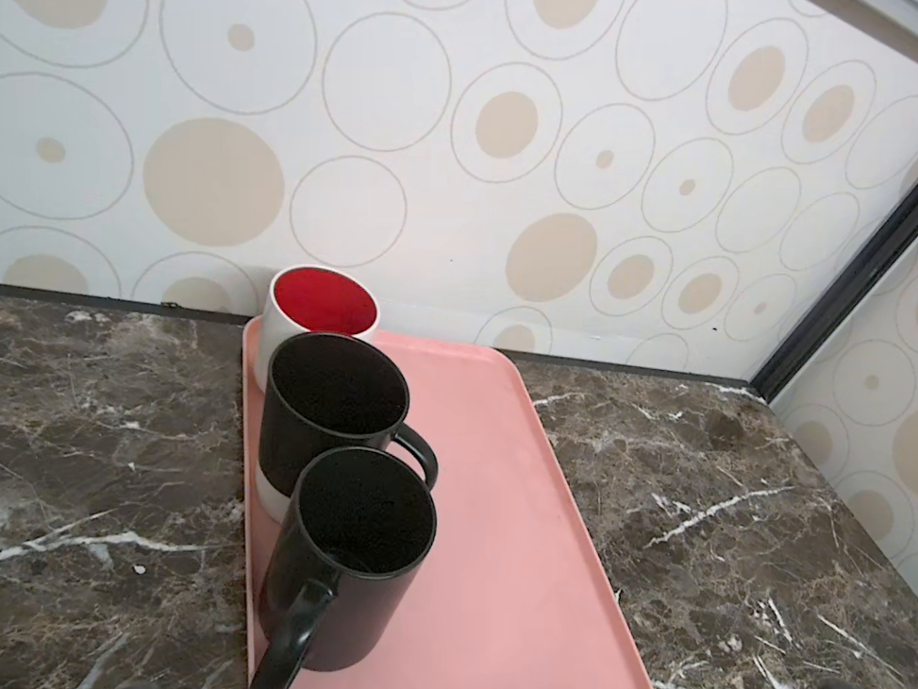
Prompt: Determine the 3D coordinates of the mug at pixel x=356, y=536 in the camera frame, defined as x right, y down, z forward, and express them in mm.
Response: -80, 103, 398

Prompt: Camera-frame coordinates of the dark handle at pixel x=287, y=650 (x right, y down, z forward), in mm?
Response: -93, 128, 299

